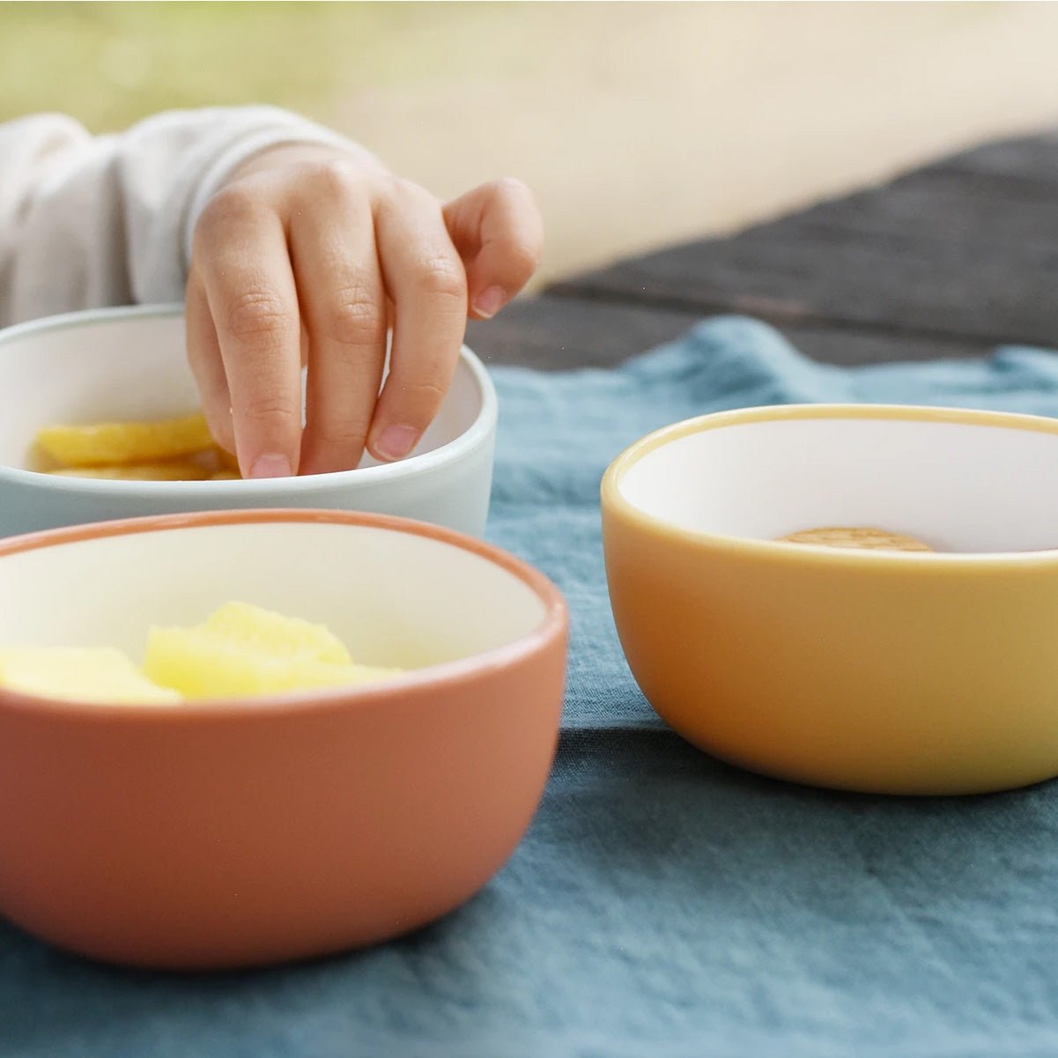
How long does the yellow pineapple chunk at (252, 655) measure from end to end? That's around 4.8 cm.
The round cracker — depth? Estimated at 51.9 cm.
